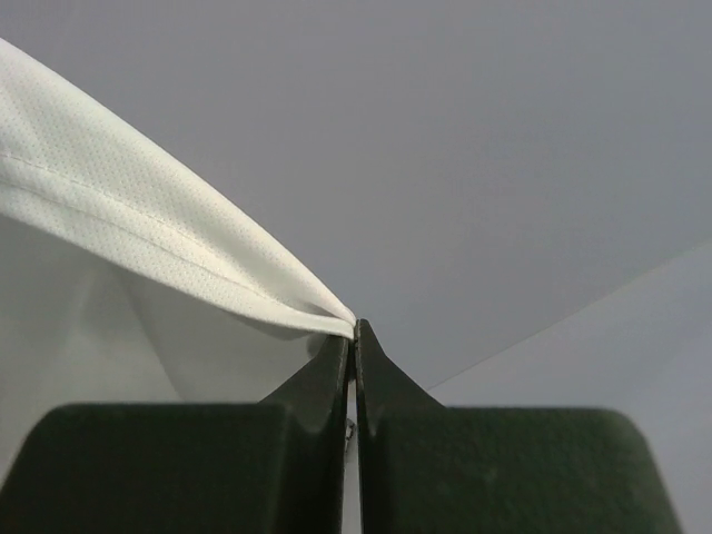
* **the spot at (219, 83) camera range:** 62.2cm
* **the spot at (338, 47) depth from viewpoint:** 56.4cm
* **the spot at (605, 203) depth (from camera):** 57.0cm
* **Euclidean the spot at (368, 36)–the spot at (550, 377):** 51.4cm
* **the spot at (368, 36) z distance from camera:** 54.9cm
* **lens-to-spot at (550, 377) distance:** 60.3cm
